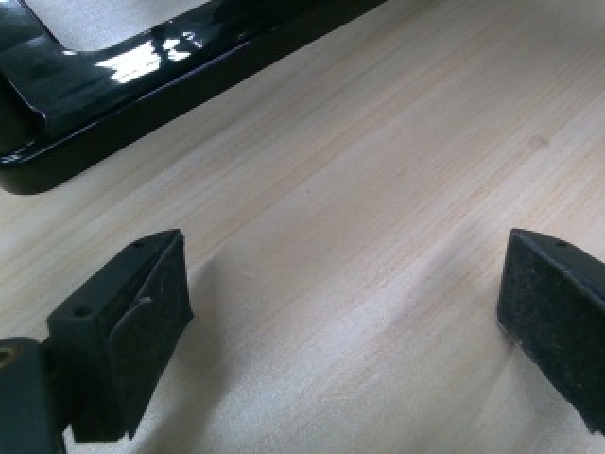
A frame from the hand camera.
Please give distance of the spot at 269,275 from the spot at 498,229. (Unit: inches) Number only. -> 2.6
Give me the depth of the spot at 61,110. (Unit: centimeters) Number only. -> 11.8
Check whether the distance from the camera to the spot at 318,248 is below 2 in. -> no
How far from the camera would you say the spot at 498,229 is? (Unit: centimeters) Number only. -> 11.4
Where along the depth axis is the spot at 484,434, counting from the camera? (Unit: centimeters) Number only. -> 9.0
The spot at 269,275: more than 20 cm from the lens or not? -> no
